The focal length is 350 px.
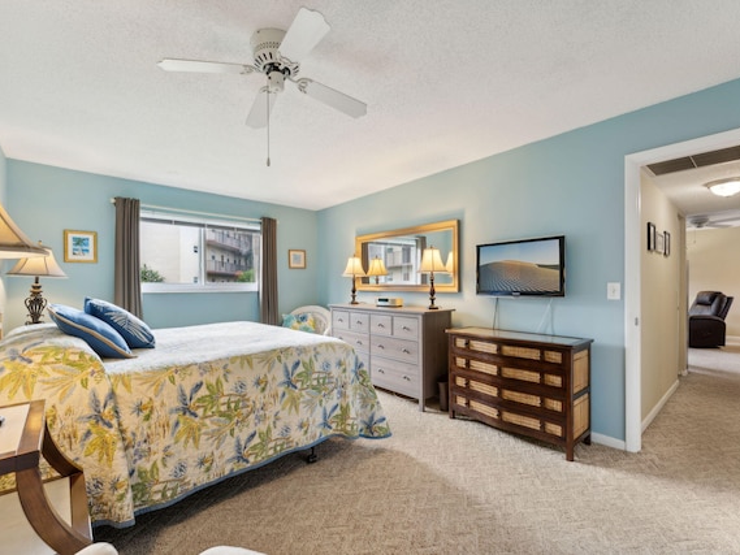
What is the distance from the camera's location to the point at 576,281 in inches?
109

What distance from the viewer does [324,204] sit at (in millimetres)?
5350

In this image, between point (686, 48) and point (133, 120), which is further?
point (133, 120)

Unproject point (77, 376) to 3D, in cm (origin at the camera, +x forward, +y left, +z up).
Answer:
(160, 130, -44)

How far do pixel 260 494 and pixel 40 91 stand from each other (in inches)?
111

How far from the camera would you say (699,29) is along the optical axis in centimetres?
166

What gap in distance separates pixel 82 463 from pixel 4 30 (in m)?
2.06

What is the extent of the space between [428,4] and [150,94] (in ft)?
5.94

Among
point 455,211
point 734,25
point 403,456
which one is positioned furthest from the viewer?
point 455,211

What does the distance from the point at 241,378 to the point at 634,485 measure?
2.38 meters

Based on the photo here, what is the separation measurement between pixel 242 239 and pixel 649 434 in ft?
16.2

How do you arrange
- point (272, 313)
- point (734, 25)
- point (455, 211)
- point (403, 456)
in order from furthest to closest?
point (272, 313) > point (455, 211) > point (403, 456) > point (734, 25)

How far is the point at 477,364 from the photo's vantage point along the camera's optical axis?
287cm

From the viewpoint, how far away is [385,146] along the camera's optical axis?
3.12 metres

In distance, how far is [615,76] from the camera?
6.68 feet

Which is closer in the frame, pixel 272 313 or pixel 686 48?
pixel 686 48

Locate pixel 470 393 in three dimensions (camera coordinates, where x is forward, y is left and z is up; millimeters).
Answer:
(2934, -834, -959)

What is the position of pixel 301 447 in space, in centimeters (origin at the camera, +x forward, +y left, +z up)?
(225, 43, -108)

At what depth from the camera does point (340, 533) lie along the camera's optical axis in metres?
1.71

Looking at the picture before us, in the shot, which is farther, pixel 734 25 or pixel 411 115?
pixel 411 115

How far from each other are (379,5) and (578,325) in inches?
99.9

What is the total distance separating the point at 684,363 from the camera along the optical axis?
175 inches

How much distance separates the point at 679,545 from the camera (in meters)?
1.61
